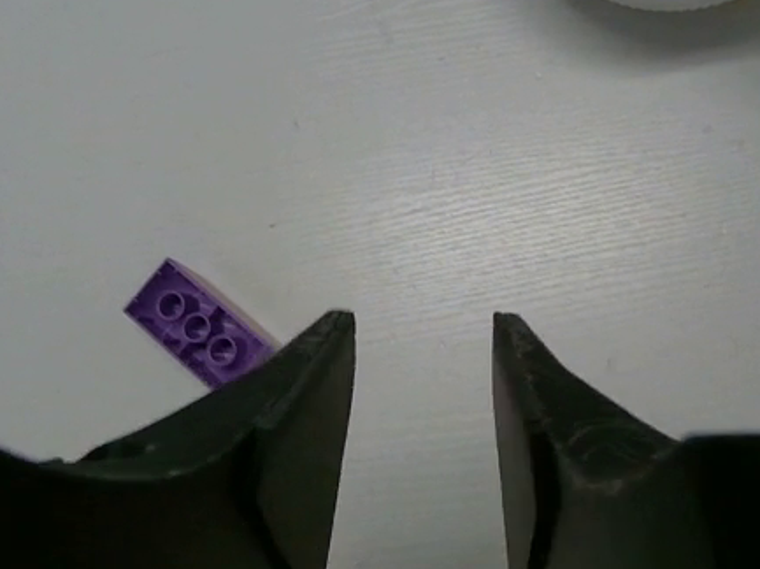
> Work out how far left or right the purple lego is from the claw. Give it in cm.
left: 11.3 centimeters
